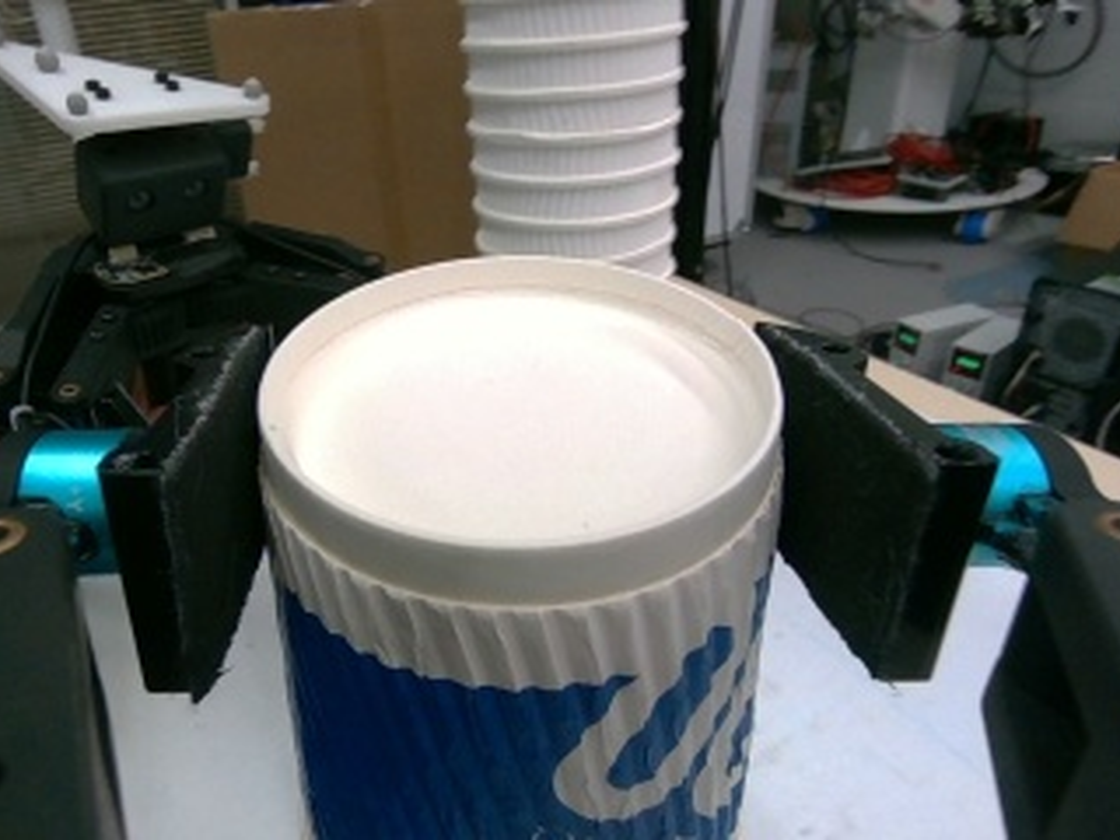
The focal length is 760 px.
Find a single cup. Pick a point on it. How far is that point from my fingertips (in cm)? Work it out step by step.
Where the fingertips would meet: at (512, 463), depth: about 11.2 cm
Single cup: at (516, 579), depth: about 7.1 cm
Ahead = object depth - fingertip depth = 7.1 - 11.2 = -4.1 cm
Right of the fingertips: about -0.3 cm
Down from the fingertips: about 0.8 cm
Straight-line distance = sqrt(ahead^2 + right^2 + down^2) = sqrt((-4.1)^2 + (-0.3)^2 + 0.8^2) = 4.2 cm
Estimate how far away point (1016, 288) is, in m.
2.21
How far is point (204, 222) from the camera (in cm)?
24.7
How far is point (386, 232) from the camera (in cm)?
200.6
